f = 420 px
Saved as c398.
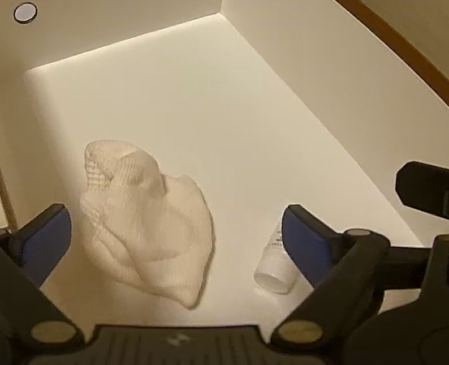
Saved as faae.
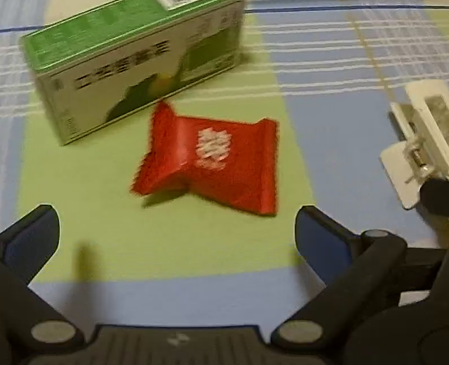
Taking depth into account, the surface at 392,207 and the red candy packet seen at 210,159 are 10.0 cm apart.
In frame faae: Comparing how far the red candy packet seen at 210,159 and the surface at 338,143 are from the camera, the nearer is the red candy packet seen at 210,159.
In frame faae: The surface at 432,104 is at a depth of 20.7 cm.
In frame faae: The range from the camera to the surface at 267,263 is 19.1 cm.
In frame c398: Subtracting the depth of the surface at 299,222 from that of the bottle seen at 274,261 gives 12.2 cm.
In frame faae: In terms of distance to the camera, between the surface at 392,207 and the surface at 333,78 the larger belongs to the surface at 333,78.
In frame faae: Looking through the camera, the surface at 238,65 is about 24.5 cm away.
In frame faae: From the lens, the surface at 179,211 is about 20.0 cm away.
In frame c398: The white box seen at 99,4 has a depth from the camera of 32.2 cm.
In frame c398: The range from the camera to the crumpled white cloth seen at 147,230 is 23.7 cm.
